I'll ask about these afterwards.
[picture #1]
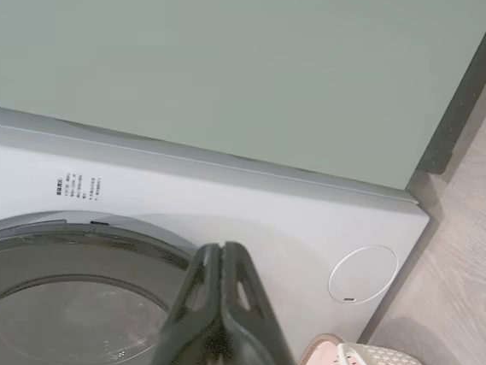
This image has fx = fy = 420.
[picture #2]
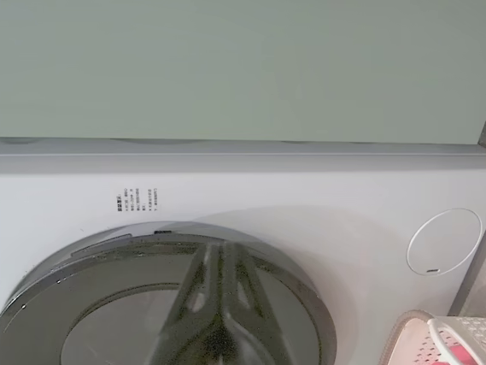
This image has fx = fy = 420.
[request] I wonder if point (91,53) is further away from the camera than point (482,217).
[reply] no
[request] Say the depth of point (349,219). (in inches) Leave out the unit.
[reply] 21.8
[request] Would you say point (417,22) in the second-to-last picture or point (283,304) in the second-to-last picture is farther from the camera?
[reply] point (283,304) in the second-to-last picture
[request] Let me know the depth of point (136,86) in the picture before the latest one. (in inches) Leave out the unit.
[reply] 18.0
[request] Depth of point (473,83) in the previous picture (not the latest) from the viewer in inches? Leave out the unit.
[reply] 22.6
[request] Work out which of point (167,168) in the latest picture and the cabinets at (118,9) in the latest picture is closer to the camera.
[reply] cabinets at (118,9) in the latest picture
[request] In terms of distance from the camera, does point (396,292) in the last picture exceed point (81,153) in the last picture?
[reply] yes
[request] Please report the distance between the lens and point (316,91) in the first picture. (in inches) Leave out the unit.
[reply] 20.1
